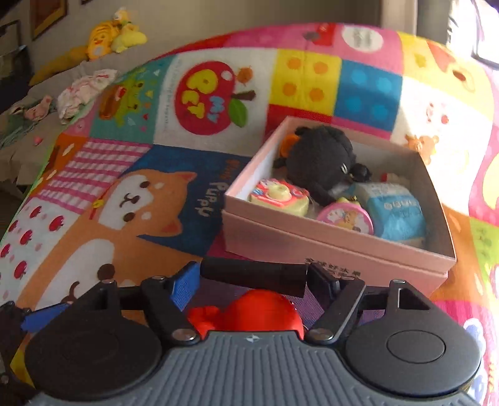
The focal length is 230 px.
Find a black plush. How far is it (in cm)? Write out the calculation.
Location: (321, 160)
Opposite edges: (294, 144), (348, 178)
Span in the image = sqrt((348 - 294)^2 + (178 - 144)^2) = 64 px
Actual span ≈ 7.4 cm
Distance = focal length * actual span / span in the image = 230 * 7.4 / 64 = 26.6 cm
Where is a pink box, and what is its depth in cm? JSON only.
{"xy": [259, 233], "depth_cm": 18.6}
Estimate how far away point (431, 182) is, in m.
0.199
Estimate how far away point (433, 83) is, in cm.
24.1
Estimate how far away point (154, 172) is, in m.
0.328
